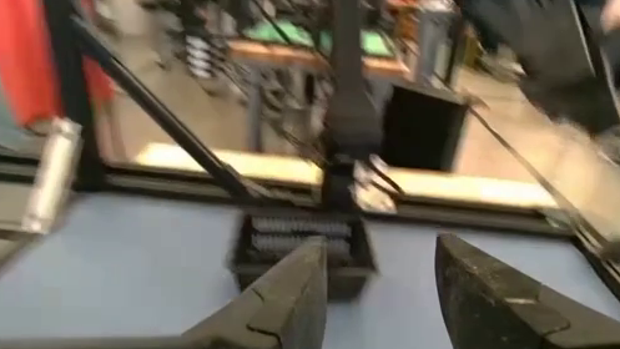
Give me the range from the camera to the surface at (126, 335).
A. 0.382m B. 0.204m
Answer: A
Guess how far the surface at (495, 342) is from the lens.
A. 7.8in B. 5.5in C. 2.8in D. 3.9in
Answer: C
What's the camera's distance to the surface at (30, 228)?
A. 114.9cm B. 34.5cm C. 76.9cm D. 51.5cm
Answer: D
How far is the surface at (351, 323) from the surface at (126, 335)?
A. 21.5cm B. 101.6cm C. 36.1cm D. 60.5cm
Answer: A
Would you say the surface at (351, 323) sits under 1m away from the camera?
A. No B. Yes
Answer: B
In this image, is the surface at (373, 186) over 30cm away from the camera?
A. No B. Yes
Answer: B
